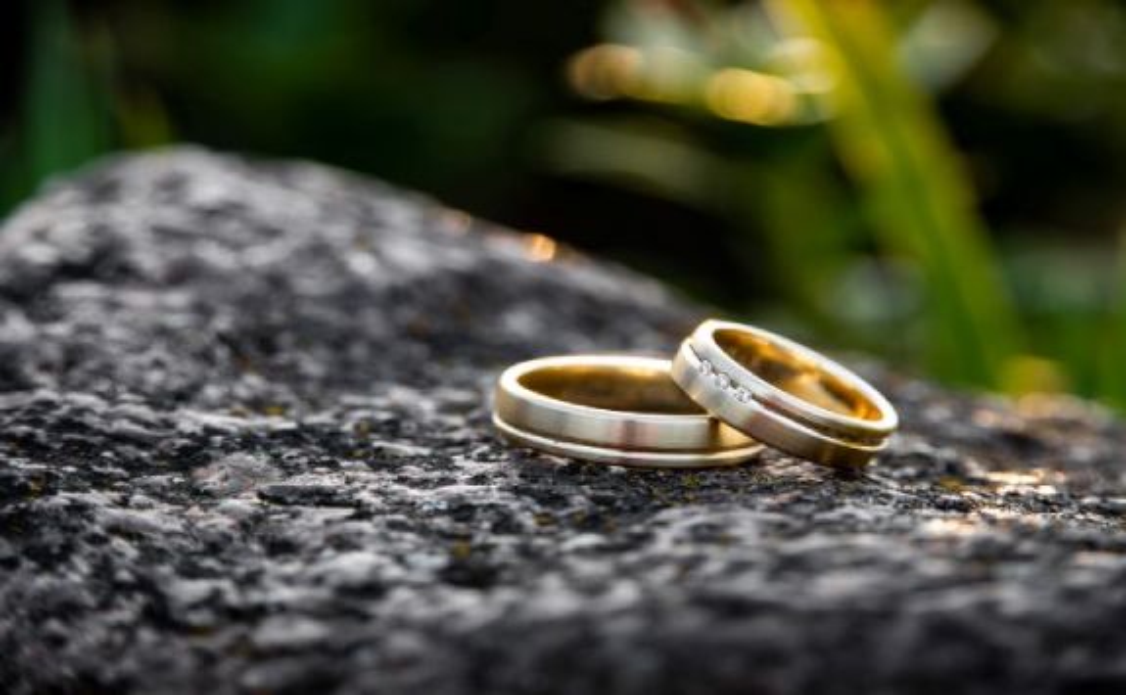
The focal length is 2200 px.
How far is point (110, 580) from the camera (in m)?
0.150
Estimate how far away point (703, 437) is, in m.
0.174
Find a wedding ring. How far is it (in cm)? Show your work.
Location: (611, 414)
Edge pixels: (496, 390), (760, 445)
Size in pixels = sqrt((760 - 496)**2 + (445 - 390)**2) = 270 px
Physical size ~ 2.2 cm
Depth = focal length * physical size / size in pixels = 2200 * 2.2 / 270 = 17.9 cm
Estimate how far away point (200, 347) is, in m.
0.198
